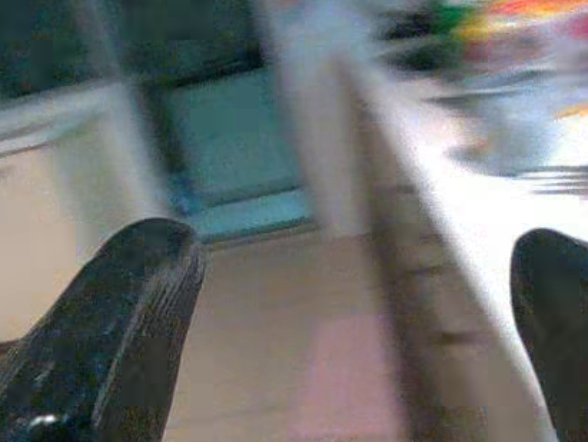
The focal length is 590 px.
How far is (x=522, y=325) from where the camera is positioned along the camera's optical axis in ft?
0.326

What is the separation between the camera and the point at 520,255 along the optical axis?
0.326 feet

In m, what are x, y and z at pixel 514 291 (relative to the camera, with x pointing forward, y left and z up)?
(0.103, -0.039, -0.012)

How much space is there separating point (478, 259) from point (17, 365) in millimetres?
361

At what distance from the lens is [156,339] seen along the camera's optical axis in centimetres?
7.9

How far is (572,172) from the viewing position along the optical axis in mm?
485

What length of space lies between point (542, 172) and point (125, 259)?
488mm

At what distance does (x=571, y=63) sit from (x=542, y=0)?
0.082 m

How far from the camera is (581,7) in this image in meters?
0.599

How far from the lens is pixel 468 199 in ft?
1.603

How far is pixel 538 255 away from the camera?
0.302 ft

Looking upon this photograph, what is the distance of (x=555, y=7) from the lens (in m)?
0.611

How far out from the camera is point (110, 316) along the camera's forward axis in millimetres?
69

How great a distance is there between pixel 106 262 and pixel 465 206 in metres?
0.431

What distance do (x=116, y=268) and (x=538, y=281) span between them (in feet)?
0.208

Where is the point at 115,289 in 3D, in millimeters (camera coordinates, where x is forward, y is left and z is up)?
(74, 22, -9)

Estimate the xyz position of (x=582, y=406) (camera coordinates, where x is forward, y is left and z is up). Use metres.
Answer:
(0.078, -0.039, -0.025)
